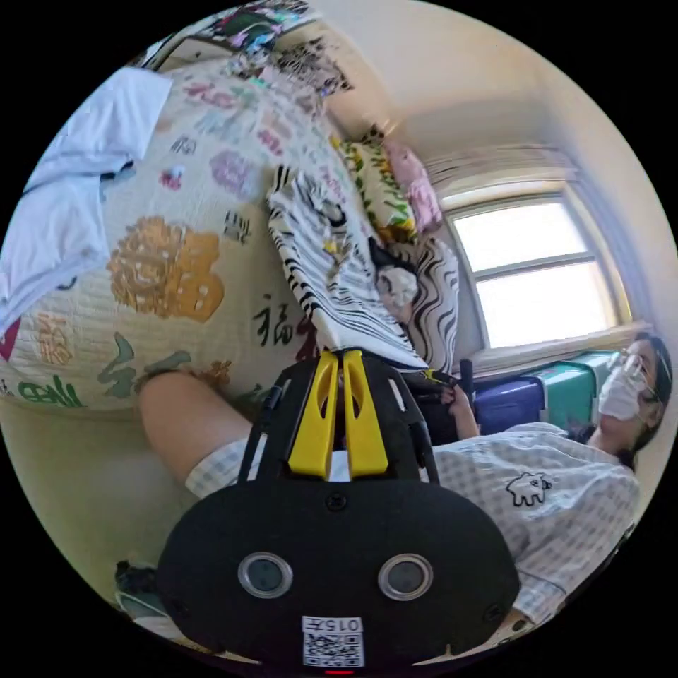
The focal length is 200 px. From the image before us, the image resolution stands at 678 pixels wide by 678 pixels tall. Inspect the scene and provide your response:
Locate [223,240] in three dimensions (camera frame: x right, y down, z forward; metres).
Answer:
(-0.231, -0.204, 0.313)

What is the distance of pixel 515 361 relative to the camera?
1025mm

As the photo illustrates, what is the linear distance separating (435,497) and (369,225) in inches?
56.33

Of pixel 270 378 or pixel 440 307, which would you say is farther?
pixel 440 307

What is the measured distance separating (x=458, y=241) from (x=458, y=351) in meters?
1.101

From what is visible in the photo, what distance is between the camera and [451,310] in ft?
3.485

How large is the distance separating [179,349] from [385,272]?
101.0cm

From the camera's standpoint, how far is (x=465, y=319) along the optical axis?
1.396m

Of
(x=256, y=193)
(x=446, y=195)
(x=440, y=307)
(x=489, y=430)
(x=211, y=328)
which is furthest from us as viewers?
(x=446, y=195)

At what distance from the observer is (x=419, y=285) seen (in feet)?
3.585

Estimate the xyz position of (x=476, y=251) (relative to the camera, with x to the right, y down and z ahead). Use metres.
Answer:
(1.340, -0.937, 1.585)

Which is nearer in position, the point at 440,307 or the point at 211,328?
the point at 211,328

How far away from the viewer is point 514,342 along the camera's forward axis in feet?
4.309

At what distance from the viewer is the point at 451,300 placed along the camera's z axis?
108.7 cm

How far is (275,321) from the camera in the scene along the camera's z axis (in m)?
0.406

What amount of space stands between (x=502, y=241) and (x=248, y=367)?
2346mm

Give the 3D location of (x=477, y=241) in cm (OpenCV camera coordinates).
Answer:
(137.6, -105.8, 158.4)

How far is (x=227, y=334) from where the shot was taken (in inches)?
12.20

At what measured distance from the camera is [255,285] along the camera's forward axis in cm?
37.0

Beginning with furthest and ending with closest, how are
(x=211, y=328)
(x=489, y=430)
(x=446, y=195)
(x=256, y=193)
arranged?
(x=446, y=195) > (x=489, y=430) > (x=256, y=193) > (x=211, y=328)

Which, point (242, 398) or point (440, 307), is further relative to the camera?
point (440, 307)

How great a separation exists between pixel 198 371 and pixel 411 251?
1575 mm

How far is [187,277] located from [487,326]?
6.374 ft
